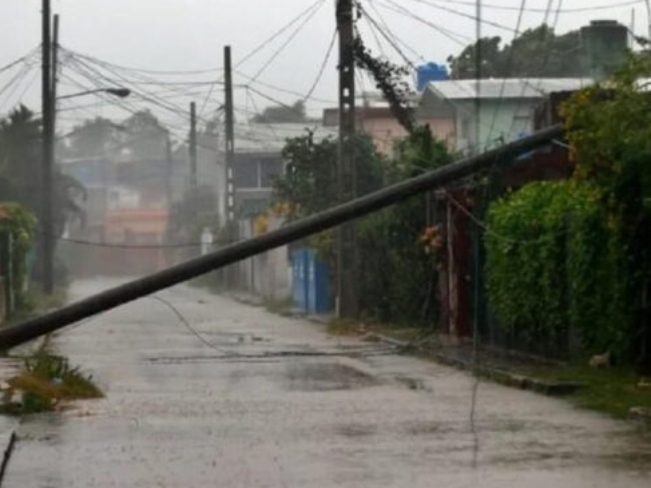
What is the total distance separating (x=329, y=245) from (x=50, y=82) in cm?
1038

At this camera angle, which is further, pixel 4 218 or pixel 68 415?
pixel 4 218

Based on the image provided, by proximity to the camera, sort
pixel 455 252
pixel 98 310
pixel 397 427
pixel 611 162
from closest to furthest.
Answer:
pixel 397 427 < pixel 611 162 < pixel 98 310 < pixel 455 252

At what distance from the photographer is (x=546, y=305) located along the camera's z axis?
2937cm

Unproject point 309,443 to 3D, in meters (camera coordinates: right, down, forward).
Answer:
(-0.16, 1.96, 18.12)

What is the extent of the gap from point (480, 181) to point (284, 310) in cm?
2694

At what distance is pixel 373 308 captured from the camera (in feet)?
155

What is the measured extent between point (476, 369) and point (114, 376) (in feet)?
19.0

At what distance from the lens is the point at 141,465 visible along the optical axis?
16350mm

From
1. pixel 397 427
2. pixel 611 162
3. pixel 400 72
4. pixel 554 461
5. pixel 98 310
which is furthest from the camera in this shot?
pixel 400 72

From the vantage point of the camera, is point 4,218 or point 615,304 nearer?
point 615,304

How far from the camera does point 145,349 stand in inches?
1495

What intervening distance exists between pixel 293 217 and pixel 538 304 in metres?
28.1

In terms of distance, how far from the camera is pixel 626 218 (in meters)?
24.1

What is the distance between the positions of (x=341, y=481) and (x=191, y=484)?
122 centimetres

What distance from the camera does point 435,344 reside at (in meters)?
36.9

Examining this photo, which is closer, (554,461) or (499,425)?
(554,461)

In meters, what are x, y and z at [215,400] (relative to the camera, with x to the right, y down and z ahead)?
(-1.44, 2.06, 24.25)

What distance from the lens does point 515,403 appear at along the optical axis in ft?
76.2

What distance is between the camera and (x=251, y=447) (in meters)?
17.9

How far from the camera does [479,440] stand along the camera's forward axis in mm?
18020

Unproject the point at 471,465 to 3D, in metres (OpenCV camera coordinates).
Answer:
(1.25, 1.90, 15.73)

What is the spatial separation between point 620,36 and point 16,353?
990 inches
